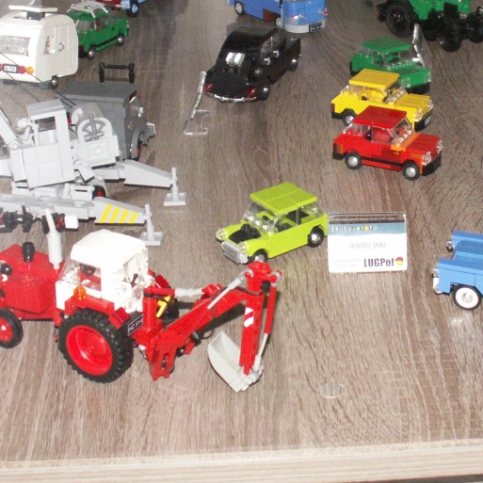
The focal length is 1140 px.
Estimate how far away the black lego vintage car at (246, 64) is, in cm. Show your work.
Edges: (209, 68), (296, 68)
True size ≈ 7.9 cm
Apparent size = 296 − 209 = 87 px
Distance = focal length × true size ÷ apparent size = 1140 × 7.9 ÷ 87 = 103.5 cm
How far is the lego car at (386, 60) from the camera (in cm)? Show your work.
Edges: (350, 59), (431, 80)
True size ≈ 7.7 cm
Apparent size = √((431 − 350)² + (80 − 59)²) = 84 px
Distance = focal length × true size ÷ apparent size = 1140 × 7.7 ÷ 84 = 104.5 cm
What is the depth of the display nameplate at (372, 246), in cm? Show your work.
Edges: (326, 242), (407, 242)
True size ≈ 5.4 cm
Apparent size = 407 − 326 = 81 px
Distance = focal length × true size ÷ apparent size = 1140 × 5.4 ÷ 81 = 76.0 cm
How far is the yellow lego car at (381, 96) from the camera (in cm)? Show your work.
Edges: (330, 101), (432, 109)
True size ≈ 8.5 cm
Apparent size = √((432 − 330)² + (109 − 101)²) = 102 px
Distance = focal length × true size ÷ apparent size = 1140 × 8.5 ÷ 102 = 95.0 cm
